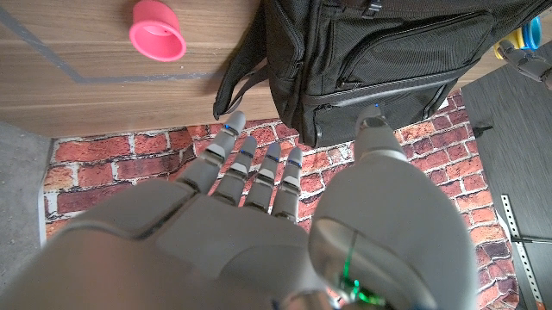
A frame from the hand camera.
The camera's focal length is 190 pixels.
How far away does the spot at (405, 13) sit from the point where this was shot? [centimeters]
18 cm, roughly.

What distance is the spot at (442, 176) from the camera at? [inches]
Looks like 34 in.

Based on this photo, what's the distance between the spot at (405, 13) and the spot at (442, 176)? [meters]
It comes to 0.93 m.

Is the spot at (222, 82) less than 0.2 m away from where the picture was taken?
no

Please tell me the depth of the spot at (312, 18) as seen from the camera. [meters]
Roughly 0.20 m from the viewpoint.

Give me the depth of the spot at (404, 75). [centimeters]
The camera is 28 cm from the spot at (404, 75).

